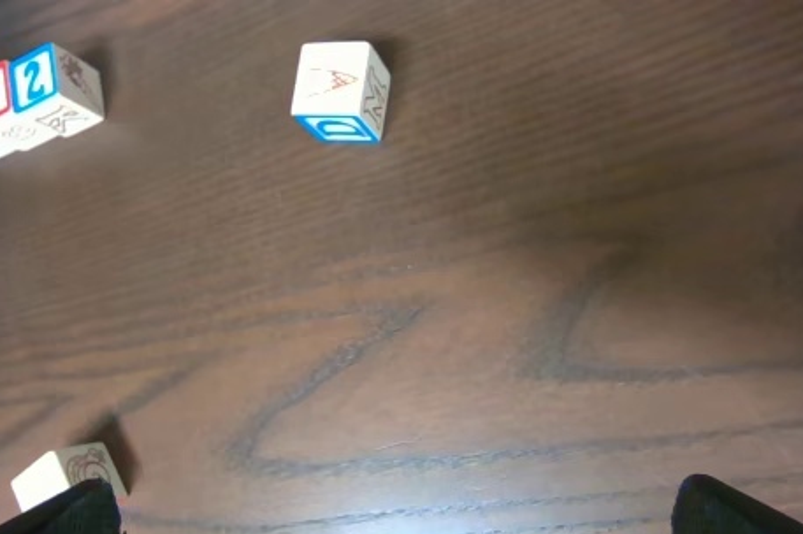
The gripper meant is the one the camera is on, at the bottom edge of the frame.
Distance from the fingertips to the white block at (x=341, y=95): 177 millimeters.
